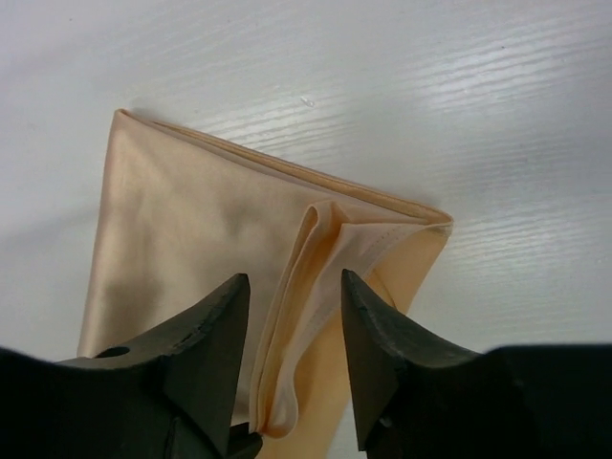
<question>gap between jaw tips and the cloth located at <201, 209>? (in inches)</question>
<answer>The distance separating the cloth located at <201, 209> from the fingertips is 3.7in.</answer>
